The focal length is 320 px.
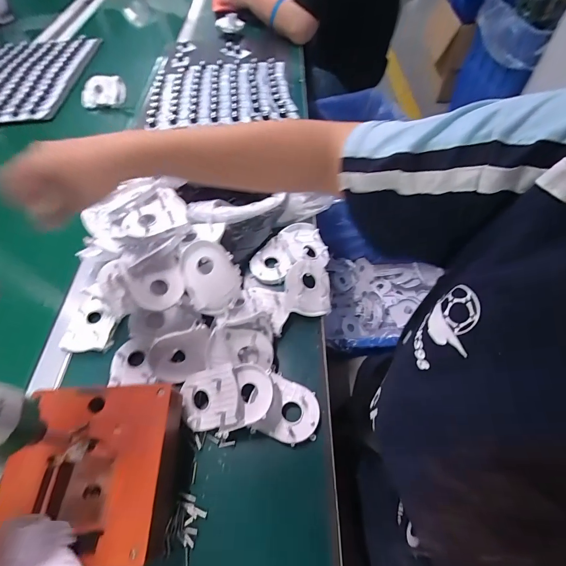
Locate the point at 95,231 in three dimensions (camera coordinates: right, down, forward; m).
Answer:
(-0.308, -0.085, 0.525)

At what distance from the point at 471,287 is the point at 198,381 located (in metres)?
0.305

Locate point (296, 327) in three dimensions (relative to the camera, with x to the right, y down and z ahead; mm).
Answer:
(18, 62, 443)

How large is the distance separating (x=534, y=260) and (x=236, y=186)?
27.0cm

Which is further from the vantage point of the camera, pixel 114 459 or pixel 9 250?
pixel 9 250

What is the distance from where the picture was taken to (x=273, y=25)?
0.847m

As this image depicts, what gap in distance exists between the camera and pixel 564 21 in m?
0.997

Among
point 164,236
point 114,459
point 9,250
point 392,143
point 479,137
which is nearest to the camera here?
point 479,137

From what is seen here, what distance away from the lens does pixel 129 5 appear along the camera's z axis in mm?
1437

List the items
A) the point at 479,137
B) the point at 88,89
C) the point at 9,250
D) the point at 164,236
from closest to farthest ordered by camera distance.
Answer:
the point at 479,137 < the point at 164,236 < the point at 88,89 < the point at 9,250

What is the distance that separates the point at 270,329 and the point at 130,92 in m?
1.361

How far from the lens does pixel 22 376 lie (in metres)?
0.937

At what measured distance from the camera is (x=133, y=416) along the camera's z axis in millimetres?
329

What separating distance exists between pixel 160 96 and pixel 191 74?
0.365ft

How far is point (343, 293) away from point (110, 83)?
2.611 feet

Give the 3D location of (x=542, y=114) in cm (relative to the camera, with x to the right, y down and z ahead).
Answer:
(16.4, -10.6, 20.2)

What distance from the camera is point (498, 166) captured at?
0.699 feet

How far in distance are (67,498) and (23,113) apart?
871 mm

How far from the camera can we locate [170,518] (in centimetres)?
33.0

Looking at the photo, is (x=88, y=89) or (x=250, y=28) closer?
(x=88, y=89)

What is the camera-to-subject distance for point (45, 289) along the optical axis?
0.981m

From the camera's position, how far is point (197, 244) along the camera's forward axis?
1.335 ft

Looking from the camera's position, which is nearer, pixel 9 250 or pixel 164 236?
pixel 164 236
